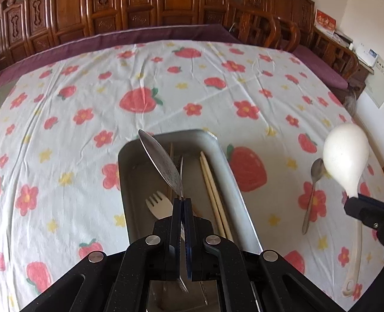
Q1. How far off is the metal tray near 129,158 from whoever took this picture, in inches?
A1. I'd estimate 8.6 inches.

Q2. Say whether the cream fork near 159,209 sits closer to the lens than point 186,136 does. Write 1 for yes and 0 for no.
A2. 1

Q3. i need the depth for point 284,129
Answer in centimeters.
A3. Roughly 33.1 centimeters from the viewpoint.

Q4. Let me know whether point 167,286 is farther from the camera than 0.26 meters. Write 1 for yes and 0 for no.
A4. 0

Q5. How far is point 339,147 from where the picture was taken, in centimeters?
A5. About 12.5 centimeters from the camera.

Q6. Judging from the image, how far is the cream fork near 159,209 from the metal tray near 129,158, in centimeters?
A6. About 7.3 centimeters.

